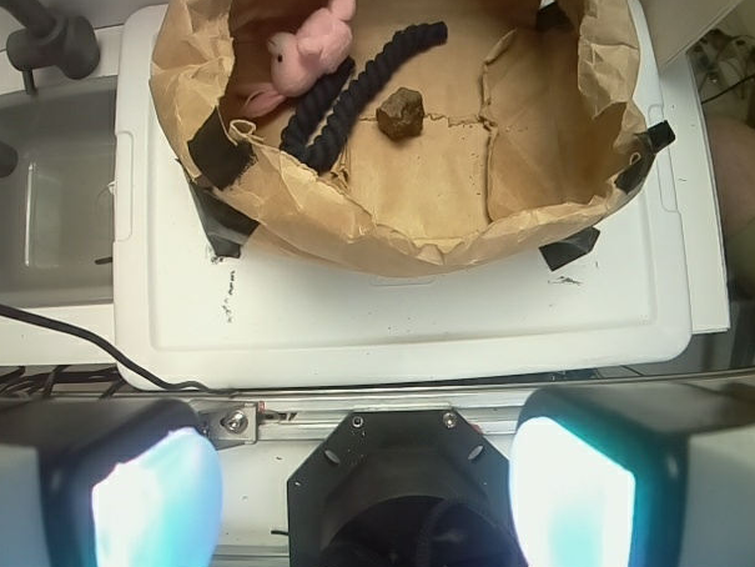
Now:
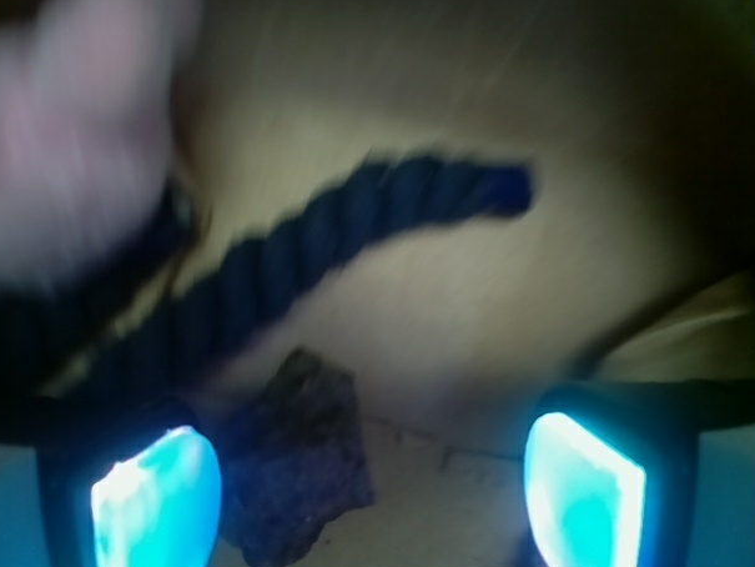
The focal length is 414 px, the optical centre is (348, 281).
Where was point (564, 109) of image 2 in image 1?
[448, 5]
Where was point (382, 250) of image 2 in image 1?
[408, 62]
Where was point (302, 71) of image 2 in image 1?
[370, 19]
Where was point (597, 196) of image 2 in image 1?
[470, 27]
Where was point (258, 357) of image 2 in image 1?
[380, 101]
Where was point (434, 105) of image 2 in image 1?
[410, 16]
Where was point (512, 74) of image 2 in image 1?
[428, 0]
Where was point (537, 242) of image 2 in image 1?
[456, 47]
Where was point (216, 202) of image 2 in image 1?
[355, 61]
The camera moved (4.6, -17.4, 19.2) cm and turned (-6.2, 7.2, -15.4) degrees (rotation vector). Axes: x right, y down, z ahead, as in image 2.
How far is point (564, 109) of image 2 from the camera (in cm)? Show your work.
In image 1: (448, 5)
Lens distortion: too large to triangulate
Estimated depth ≈ 8.9 cm
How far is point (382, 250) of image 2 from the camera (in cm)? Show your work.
In image 1: (408, 62)
Lens distortion: small
With the camera's turn undone = (408, 62) rotated by (6.2, -7.2, 15.4) degrees = (423, 25)
Parallax in y = 25 - 250 = -225 px
Pixels from centre = 25 - 281 = -256 px
Depth = (focal length * move down - pixels from centre * move ahead) / parallax = (414 * (-17.4) - (-256) * 19.2) / (-225) = (-7203.6 - (-4915.2)) / (-225) = -2288.4 / (-225) = 10.2 cm
